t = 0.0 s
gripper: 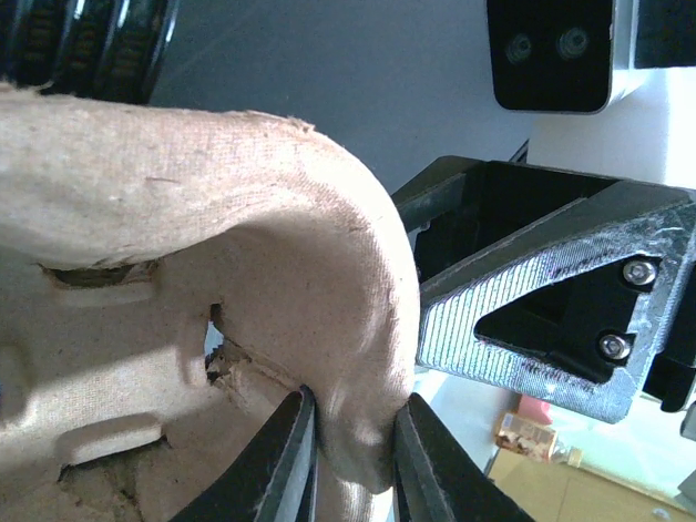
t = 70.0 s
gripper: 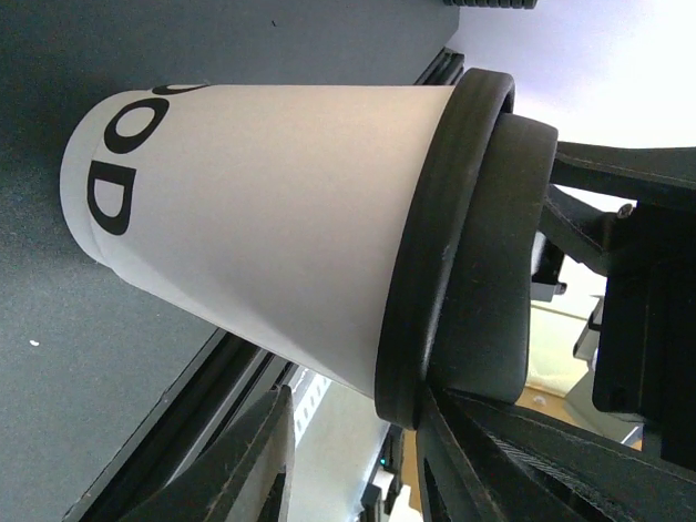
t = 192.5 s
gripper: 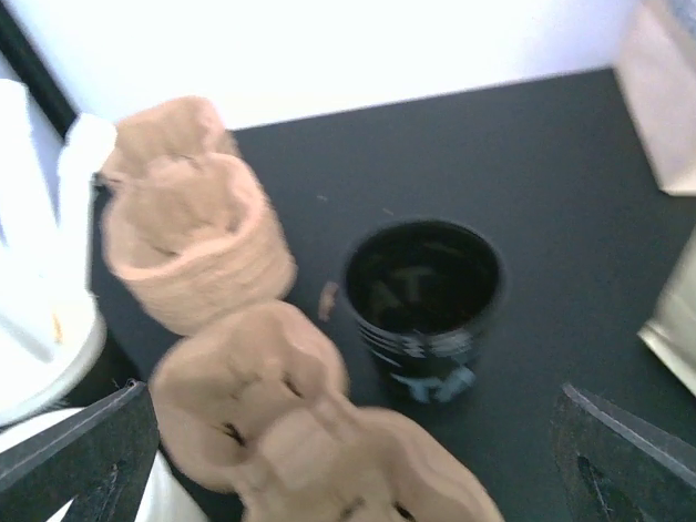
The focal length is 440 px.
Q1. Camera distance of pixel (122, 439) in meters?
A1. 0.083 meters

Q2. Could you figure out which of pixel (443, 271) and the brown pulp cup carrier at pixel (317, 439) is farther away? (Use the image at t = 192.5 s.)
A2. pixel (443, 271)

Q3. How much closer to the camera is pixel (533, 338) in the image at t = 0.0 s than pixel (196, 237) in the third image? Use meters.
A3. 0.185 meters

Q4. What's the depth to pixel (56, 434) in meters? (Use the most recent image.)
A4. 0.069 meters

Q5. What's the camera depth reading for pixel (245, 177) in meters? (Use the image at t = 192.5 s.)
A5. 0.300 meters

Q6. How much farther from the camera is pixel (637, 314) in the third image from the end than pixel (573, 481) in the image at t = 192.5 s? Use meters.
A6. 0.028 meters

